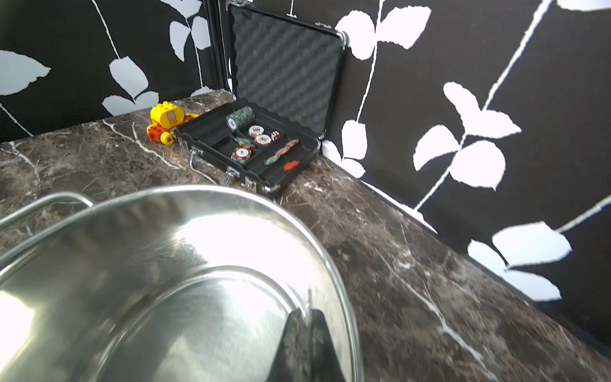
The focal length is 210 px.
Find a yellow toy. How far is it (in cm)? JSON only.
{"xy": [168, 116], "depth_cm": 49.2}
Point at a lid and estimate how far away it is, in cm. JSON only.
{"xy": [285, 54], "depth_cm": 47.9}
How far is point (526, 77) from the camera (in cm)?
28.0
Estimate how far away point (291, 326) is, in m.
0.081
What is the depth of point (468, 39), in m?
0.302
